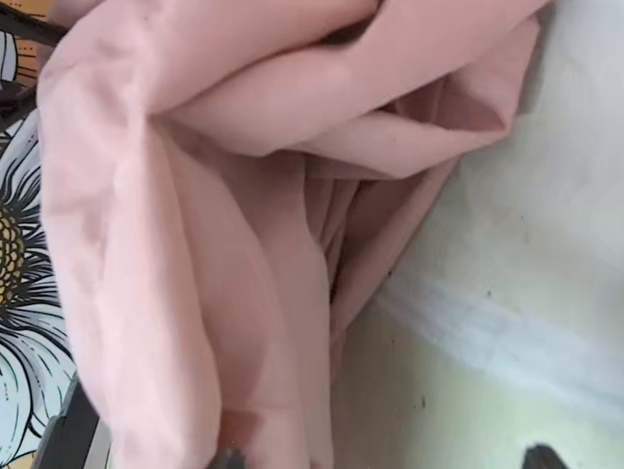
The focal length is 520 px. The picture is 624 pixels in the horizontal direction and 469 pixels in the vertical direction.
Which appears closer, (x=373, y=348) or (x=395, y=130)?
(x=395, y=130)

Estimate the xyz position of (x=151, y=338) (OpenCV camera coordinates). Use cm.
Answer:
(-3.2, 2.0, 11.8)

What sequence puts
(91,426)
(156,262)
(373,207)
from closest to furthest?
1. (156,262)
2. (373,207)
3. (91,426)

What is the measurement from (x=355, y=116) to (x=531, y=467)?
84mm

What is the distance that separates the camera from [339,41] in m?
0.14

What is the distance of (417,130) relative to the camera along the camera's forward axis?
0.14 metres

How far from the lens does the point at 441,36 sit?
4.95 inches

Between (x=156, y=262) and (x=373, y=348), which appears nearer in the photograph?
(x=156, y=262)

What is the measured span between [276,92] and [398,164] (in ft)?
0.13

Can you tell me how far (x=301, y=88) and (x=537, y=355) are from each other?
0.09 meters

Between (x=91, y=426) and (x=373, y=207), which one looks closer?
(x=373, y=207)

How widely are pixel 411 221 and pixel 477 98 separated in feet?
0.15

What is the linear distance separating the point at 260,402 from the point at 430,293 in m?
0.07

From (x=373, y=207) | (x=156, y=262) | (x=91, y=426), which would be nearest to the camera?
(x=156, y=262)

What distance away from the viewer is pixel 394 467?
169mm

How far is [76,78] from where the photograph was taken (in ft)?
0.47

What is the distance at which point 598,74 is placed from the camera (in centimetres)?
12.6

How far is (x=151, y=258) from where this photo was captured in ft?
0.39

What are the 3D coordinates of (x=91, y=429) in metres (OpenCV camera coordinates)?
(-0.132, 0.110, 0.360)

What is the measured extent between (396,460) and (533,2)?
0.13m

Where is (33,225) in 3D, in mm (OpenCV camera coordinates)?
(-202, -10, 424)

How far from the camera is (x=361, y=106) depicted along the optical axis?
0.13 m

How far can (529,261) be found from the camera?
0.14 meters
